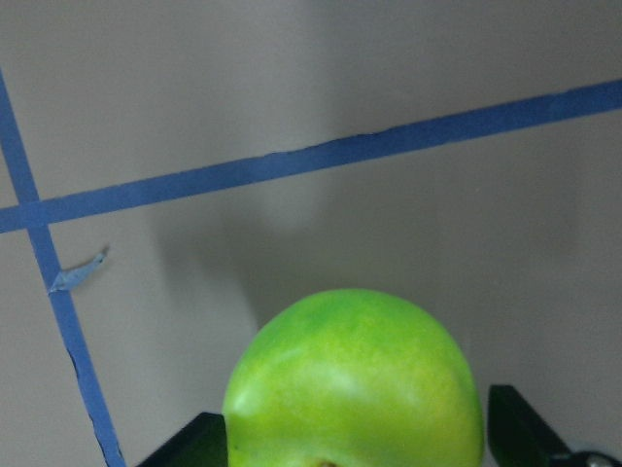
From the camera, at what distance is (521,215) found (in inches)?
6.44

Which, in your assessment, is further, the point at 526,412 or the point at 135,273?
the point at 135,273

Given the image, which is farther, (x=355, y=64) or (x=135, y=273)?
(x=135, y=273)

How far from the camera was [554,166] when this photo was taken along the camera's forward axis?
0.16 meters

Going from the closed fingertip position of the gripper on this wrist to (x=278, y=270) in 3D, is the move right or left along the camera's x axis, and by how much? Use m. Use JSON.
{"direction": "left", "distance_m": 0.026}

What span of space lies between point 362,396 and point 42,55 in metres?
0.17

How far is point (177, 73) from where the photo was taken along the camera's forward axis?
6.39 inches

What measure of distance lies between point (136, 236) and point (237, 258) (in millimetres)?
41

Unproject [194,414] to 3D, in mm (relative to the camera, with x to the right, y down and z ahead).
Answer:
(-34, 51, 127)

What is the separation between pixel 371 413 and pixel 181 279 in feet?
0.30

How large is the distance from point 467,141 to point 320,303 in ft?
0.25

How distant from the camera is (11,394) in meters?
0.20

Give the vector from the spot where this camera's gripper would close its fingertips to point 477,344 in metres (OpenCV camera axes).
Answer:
(0.051, -0.015, 0.015)

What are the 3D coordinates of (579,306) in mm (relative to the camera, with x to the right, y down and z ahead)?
(100, 27, 169)

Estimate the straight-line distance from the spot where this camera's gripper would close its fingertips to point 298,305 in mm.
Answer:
37

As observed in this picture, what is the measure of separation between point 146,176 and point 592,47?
6.43 inches

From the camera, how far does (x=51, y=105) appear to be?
0.553 ft

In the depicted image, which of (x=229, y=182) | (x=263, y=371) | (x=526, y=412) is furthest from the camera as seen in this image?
(x=229, y=182)

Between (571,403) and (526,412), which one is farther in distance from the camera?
(571,403)

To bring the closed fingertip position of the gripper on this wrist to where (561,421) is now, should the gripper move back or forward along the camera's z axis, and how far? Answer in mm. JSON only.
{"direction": "forward", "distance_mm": 19}

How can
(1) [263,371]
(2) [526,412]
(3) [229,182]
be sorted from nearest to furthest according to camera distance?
(2) [526,412], (1) [263,371], (3) [229,182]

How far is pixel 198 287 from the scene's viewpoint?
179 millimetres

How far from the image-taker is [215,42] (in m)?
0.16

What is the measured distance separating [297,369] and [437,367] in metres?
0.04

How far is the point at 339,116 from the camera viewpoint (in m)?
0.16

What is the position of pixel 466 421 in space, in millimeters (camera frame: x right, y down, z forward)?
(48, 58, 140)

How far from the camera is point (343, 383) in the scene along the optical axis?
13.7 cm
